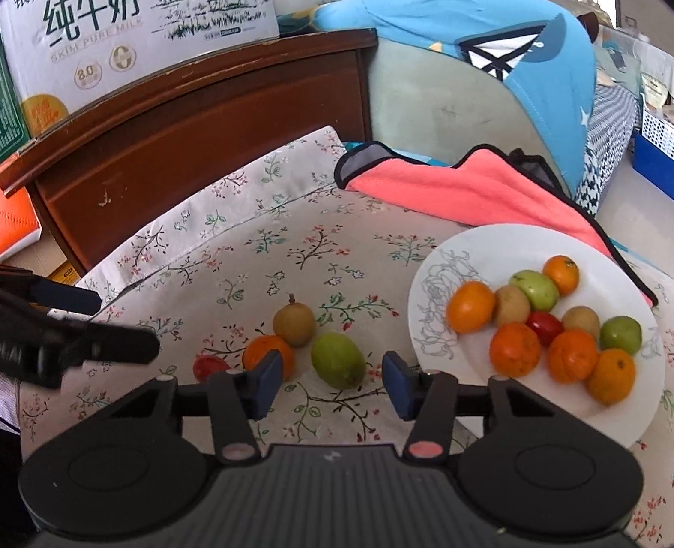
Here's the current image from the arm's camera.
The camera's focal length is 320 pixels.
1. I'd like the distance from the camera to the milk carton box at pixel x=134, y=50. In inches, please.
It's about 8.8 in away.
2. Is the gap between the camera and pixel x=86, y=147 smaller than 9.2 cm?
no
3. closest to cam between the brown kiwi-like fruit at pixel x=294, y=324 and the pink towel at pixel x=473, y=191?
It looks like the brown kiwi-like fruit is nearer.
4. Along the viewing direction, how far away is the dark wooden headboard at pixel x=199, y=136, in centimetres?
Its depth is about 30.3 cm.
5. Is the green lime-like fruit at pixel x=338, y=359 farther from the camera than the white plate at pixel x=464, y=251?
no
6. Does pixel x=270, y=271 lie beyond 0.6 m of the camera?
no
